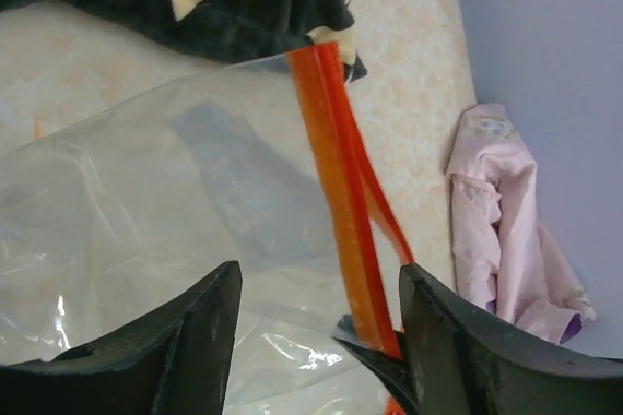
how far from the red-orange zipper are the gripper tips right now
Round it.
About 3 cm from the red-orange zipper.
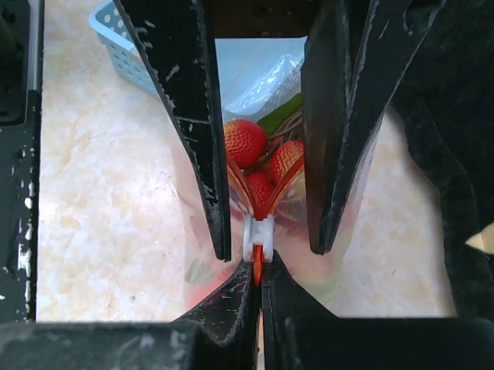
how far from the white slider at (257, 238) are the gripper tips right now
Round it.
About 3 cm from the white slider at (257, 238).
